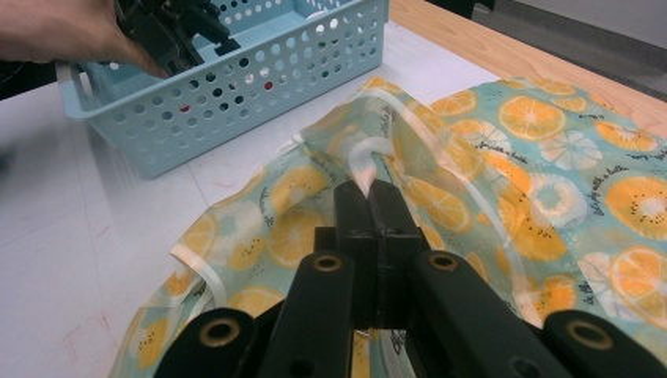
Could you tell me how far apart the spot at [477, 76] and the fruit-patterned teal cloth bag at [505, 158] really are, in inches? 5.0
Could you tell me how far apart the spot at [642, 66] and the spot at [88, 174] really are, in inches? 68.3
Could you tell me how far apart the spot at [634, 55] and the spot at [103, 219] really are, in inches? 68.4
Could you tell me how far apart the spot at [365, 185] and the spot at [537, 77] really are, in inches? 13.4
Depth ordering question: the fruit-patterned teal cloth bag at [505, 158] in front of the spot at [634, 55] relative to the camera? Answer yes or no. yes
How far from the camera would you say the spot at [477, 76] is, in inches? 13.9
